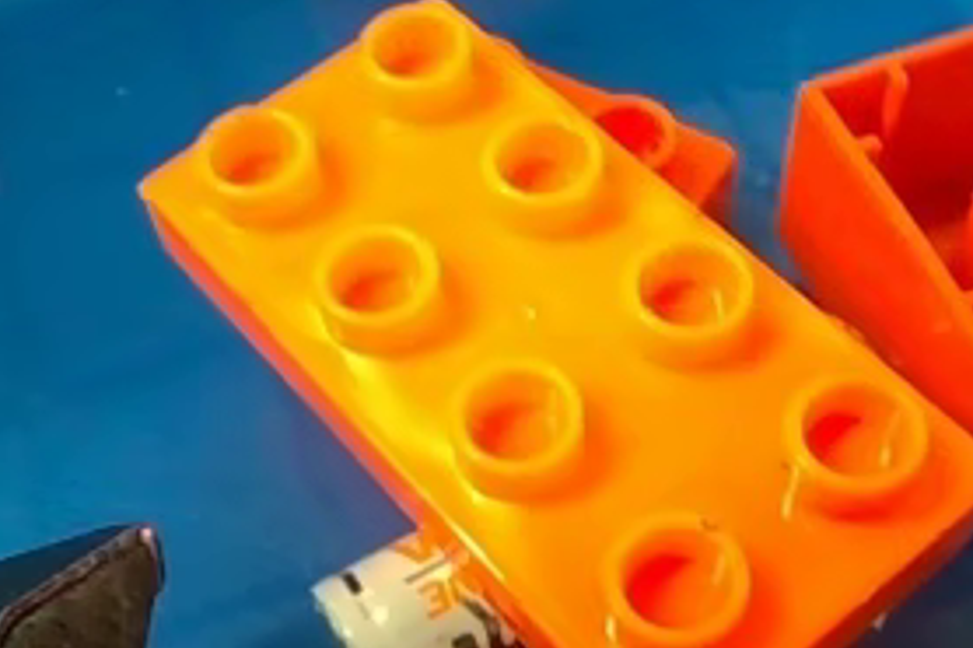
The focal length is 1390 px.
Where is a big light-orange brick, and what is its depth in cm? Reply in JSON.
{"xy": [572, 366], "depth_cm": 10.0}
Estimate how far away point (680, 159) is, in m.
0.124
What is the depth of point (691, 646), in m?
0.086
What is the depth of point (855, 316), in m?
0.117
